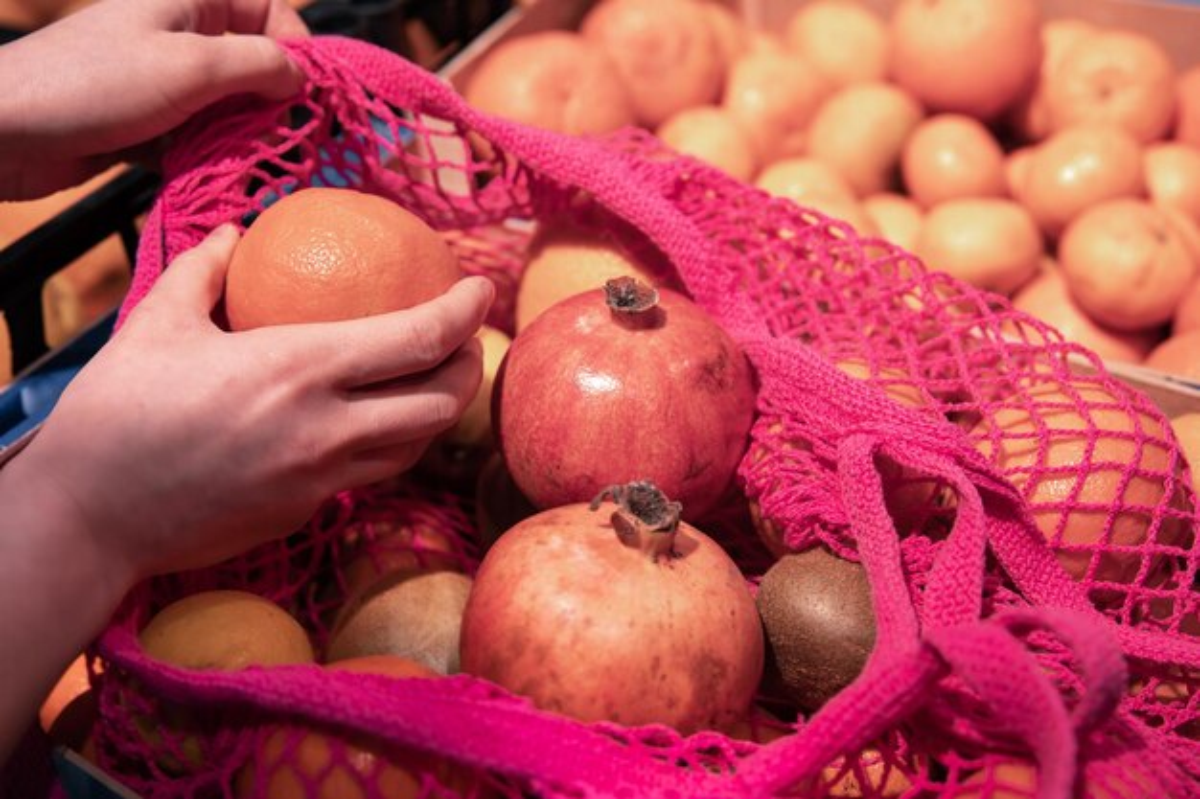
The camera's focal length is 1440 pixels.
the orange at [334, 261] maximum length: 73 mm
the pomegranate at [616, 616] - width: 85 mm
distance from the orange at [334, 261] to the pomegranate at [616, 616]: 147 mm
